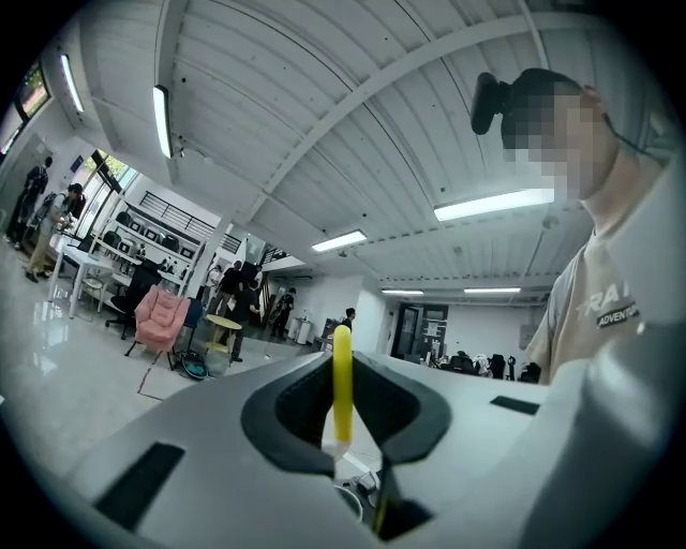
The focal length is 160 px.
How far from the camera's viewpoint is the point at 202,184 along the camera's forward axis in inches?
92.56

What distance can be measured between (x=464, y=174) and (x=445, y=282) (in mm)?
3044

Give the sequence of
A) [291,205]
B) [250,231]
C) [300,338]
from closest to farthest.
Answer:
[291,205] < [250,231] < [300,338]

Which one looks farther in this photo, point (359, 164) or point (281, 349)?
point (281, 349)

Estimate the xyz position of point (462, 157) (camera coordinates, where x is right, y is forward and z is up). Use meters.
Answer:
(1.146, 1.128, 1.111)

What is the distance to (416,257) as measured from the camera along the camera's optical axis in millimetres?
3165

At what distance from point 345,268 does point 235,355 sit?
11.409ft

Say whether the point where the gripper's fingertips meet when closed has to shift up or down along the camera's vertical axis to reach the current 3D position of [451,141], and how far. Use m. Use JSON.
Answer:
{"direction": "up", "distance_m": 1.241}

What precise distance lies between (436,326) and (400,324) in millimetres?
1356

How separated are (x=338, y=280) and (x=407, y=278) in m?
2.147

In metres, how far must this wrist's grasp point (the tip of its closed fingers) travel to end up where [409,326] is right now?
6.333

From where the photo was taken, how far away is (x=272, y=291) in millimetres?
5810

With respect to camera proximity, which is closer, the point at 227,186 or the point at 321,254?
the point at 227,186

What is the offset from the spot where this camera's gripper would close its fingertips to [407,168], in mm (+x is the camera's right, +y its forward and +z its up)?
(690, 1366, 1168)

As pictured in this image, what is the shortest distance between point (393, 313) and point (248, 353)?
4822 millimetres

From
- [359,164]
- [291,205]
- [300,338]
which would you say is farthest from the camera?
[300,338]

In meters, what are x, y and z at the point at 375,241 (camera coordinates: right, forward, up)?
(0.644, 3.036, 0.610)

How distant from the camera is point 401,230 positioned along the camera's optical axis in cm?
249.7

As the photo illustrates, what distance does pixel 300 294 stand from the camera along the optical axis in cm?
601.4

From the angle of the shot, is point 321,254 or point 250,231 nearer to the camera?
point 250,231

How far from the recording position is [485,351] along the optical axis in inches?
139.49

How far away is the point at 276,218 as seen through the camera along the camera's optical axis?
3.062 meters

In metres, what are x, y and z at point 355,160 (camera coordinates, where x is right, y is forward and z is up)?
(0.144, 1.552, 1.237)

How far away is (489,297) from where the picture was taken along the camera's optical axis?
11.778ft

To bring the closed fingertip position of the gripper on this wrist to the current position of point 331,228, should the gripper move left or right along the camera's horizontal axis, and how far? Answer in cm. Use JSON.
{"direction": "left", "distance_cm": 20.6}

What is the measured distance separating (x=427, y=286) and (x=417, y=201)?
2.870 m

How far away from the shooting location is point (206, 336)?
2.714 metres
